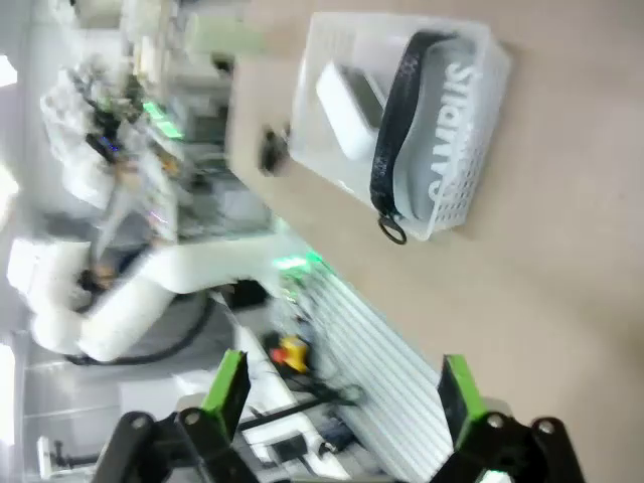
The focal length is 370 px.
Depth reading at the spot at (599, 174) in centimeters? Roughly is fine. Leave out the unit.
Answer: 24
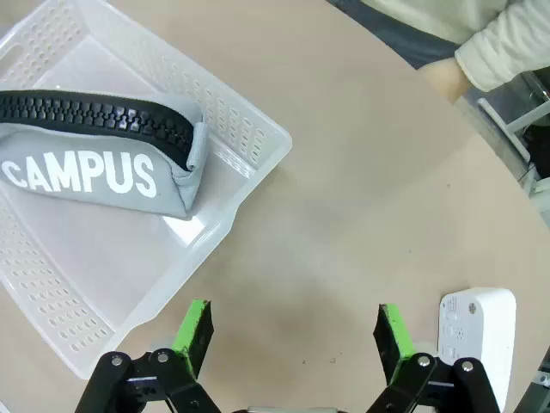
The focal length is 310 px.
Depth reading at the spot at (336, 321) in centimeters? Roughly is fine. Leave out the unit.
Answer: 23
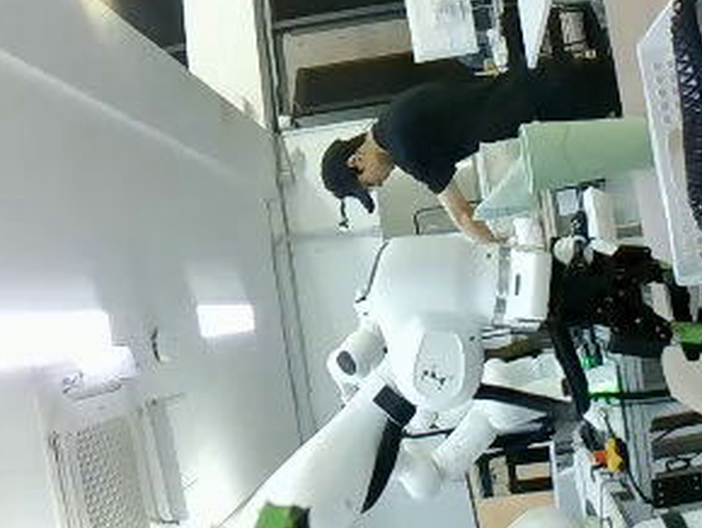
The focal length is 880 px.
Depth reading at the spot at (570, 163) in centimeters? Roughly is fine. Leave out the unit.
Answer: 133
